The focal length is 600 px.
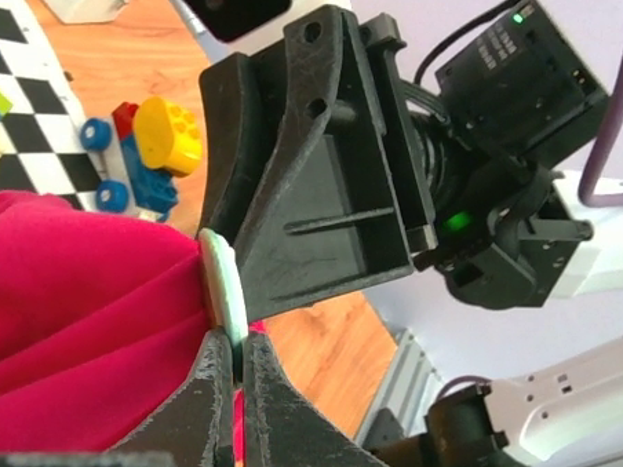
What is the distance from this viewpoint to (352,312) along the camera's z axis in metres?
0.758

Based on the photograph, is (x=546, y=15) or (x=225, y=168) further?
(x=546, y=15)

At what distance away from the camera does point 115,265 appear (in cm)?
17.9

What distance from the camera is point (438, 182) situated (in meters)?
0.271

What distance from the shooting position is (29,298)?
18.3 centimetres

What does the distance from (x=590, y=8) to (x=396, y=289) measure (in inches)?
16.29

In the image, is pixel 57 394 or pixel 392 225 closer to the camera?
pixel 57 394

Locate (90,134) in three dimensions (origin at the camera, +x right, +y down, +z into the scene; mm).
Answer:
(-187, -84, 490)

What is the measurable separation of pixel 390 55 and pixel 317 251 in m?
0.085

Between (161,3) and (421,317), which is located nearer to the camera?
(161,3)

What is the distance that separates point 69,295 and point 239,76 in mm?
105

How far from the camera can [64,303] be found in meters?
0.183

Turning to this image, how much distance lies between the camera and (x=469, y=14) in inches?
29.84

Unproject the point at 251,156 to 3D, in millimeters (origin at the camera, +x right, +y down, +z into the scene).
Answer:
(-22, -27, 212)

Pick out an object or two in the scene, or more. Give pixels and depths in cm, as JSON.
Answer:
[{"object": "brooch", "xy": [222, 284], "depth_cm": 14.3}]

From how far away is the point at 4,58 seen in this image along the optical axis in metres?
0.466

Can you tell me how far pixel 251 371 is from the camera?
110 mm

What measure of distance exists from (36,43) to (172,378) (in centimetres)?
45.7
